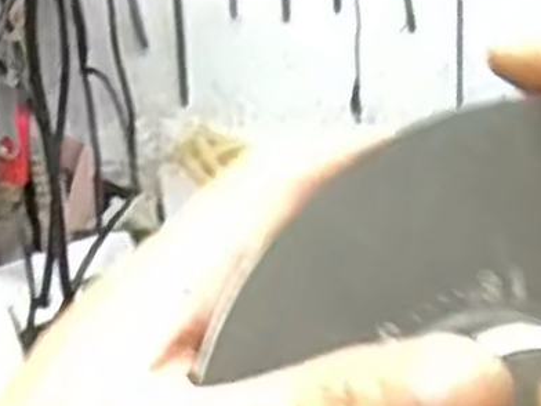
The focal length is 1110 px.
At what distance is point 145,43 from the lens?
2.822ft

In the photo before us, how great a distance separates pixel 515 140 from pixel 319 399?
82 mm

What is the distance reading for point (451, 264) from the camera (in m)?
0.234

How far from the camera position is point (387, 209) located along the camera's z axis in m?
0.235

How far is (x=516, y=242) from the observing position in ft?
0.774

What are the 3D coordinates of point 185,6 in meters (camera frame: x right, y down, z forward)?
(-0.065, -0.151, 0.847)

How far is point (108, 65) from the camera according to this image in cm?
85.6

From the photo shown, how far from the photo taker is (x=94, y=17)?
836 mm

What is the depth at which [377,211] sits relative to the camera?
0.234 meters

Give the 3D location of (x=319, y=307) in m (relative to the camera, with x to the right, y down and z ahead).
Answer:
(0.010, 0.022, 0.231)

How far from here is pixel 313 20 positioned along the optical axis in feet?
2.765

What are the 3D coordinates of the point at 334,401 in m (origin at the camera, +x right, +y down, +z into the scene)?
(0.011, 0.034, 0.190)

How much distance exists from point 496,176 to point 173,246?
7.4 cm

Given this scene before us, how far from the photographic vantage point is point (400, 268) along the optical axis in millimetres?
234

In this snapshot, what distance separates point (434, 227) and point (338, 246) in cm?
2.1
